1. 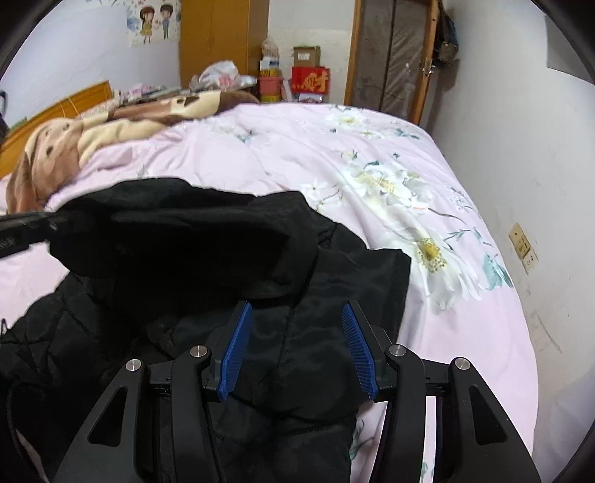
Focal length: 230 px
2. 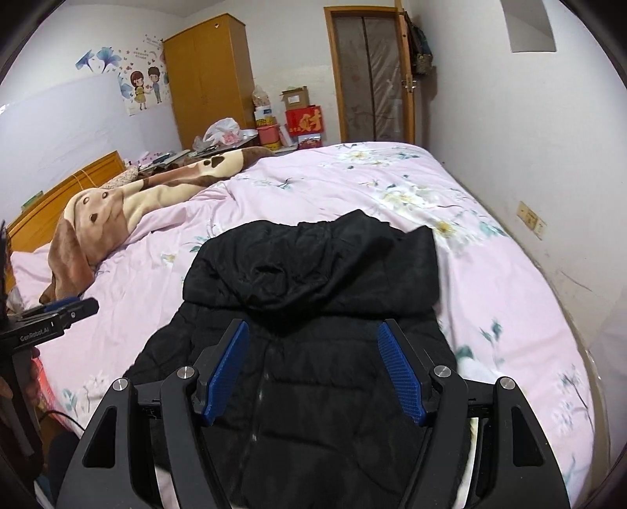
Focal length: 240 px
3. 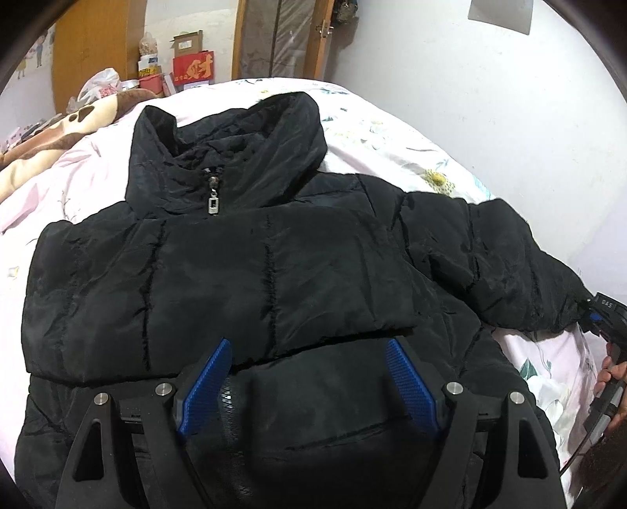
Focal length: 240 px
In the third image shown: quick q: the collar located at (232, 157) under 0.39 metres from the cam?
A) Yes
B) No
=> A
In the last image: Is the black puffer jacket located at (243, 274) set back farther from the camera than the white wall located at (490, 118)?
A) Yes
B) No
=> B
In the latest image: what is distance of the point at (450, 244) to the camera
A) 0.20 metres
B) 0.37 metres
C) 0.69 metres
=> A
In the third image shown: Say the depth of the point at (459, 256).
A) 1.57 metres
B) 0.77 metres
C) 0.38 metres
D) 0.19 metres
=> D
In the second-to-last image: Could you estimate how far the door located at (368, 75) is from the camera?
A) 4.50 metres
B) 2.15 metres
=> B
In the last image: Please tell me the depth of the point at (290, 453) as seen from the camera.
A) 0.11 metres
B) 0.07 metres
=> A
